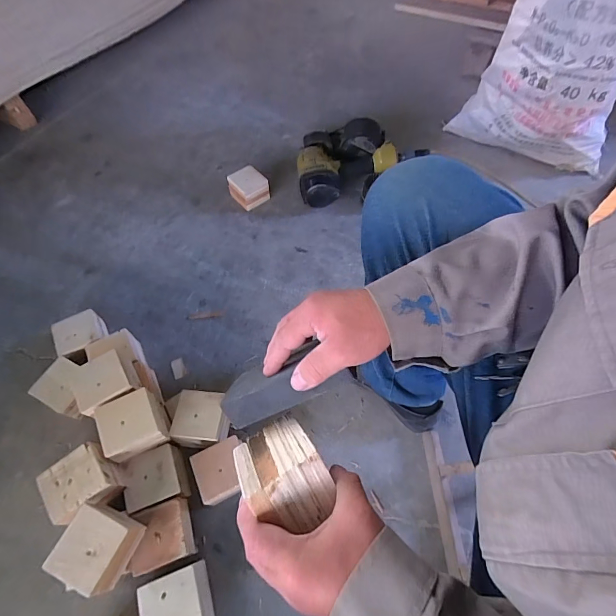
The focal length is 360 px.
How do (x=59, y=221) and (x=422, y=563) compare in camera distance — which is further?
(x=59, y=221)

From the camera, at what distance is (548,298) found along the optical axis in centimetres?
31.0

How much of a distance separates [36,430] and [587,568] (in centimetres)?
95.3

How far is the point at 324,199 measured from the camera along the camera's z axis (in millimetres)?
1011

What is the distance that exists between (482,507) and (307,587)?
14.3 centimetres

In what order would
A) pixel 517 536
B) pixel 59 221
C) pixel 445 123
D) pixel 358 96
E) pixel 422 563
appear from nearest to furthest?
pixel 517 536 → pixel 422 563 → pixel 59 221 → pixel 445 123 → pixel 358 96

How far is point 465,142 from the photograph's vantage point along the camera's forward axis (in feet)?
4.101

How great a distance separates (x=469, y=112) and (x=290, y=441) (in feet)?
4.199

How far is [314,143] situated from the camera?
110.4 cm

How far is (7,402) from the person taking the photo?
807mm

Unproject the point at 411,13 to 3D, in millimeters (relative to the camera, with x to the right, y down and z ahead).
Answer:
(409, -1159, 1403)

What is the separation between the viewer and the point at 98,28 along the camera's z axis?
4.308 feet

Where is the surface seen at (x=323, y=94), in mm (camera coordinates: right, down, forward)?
(63, -854, 1424)

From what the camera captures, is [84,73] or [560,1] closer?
[560,1]

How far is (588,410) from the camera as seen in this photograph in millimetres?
211

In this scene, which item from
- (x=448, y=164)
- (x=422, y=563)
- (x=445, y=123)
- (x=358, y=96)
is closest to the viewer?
(x=422, y=563)

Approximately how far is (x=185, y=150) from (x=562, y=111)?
44.66 inches

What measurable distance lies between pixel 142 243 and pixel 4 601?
81.0cm

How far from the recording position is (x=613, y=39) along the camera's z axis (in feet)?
2.771

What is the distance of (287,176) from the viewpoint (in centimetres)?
115.0

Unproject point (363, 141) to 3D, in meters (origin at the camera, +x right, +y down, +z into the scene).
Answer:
(0.167, -0.499, 1.067)

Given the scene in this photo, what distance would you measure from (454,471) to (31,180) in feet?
5.074

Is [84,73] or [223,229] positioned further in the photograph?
[84,73]
